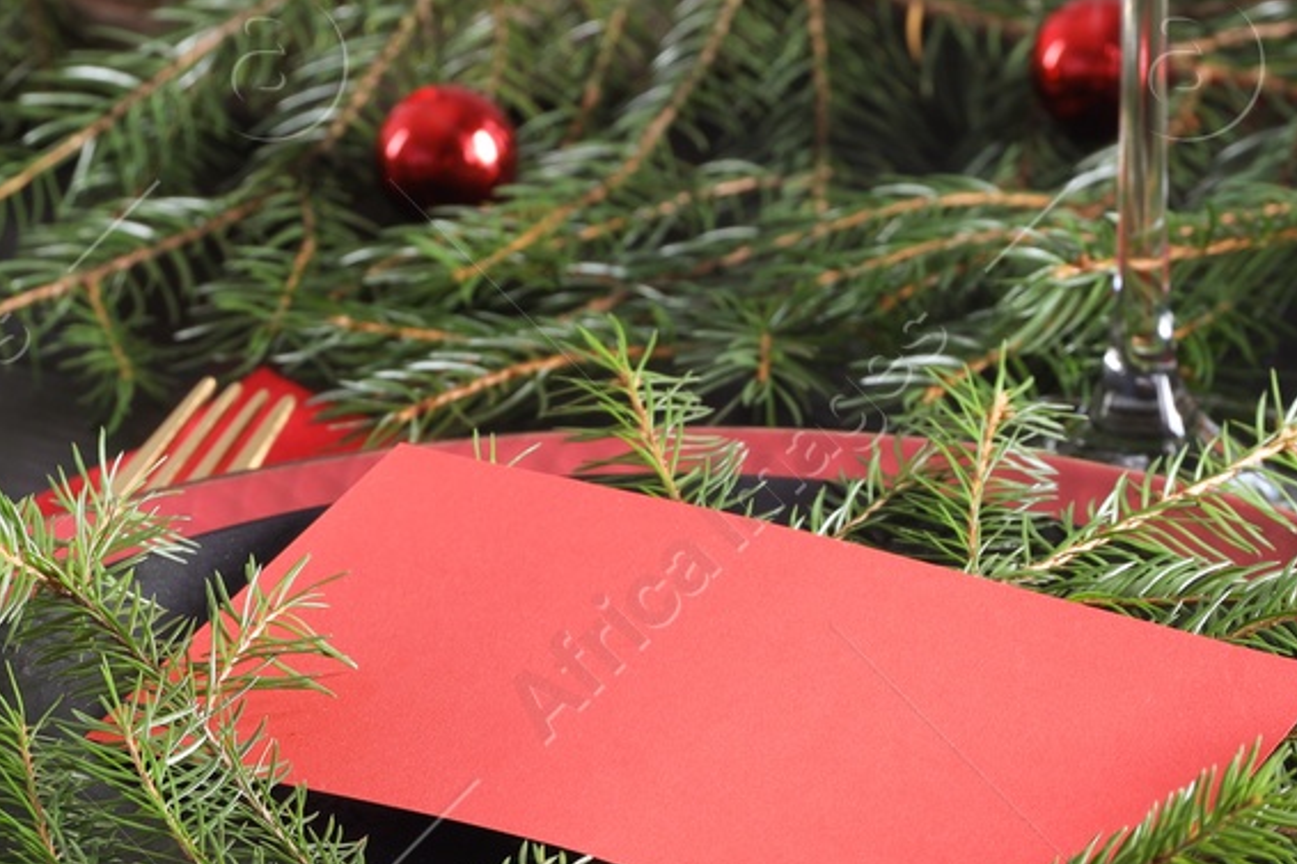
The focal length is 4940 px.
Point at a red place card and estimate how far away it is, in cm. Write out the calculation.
Location: (734, 693)
Endpoints: (324, 633), (1284, 736)
Apparent size = √((1284 − 324)² + (736 − 633)²) = 966 px
Actual size ≈ 14.0 cm
Depth = focal length × actual size / apparent size = 4940 × 14.0 / 966 = 71.6 cm
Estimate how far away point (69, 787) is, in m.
0.708
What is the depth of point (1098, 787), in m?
0.690
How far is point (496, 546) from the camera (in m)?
0.762
